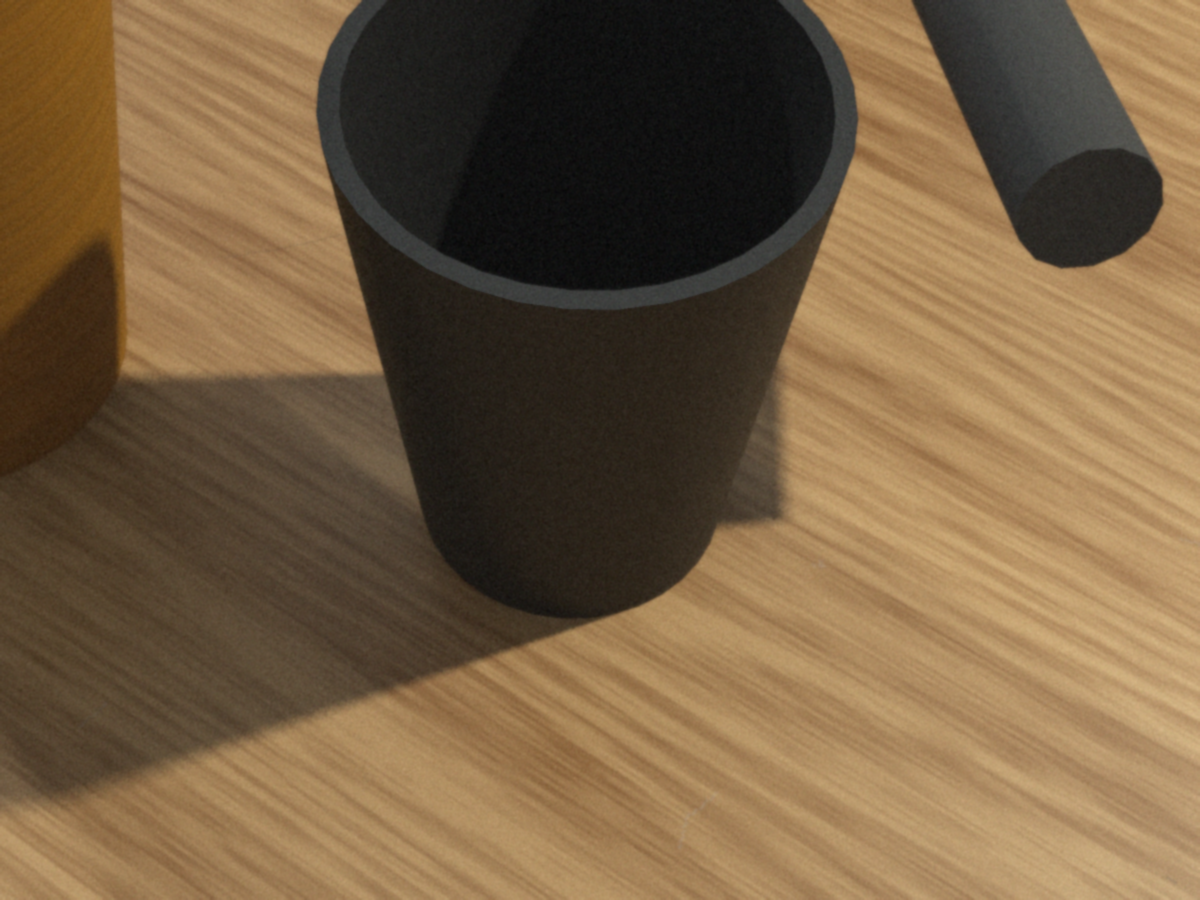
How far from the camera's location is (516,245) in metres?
0.345

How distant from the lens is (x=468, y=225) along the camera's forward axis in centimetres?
33.6

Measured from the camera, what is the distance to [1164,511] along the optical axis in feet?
1.184

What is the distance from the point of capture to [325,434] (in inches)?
14.33

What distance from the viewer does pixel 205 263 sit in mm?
385

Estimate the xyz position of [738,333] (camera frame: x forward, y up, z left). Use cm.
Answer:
(28.1, 1.5, -1.8)

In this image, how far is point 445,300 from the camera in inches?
10.68

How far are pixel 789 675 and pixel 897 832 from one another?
31mm

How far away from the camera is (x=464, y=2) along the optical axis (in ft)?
1.004

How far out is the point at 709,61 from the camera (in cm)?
31.3

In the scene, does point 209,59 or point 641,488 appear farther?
point 209,59

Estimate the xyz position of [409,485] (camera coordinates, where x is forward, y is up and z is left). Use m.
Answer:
(0.358, -0.006, 0.032)

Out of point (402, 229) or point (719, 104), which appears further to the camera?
point (719, 104)

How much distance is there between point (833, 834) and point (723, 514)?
0.194ft

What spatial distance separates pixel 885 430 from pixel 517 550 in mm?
77

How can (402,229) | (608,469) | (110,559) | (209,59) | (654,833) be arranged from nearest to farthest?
(402,229) < (608,469) < (654,833) < (110,559) < (209,59)
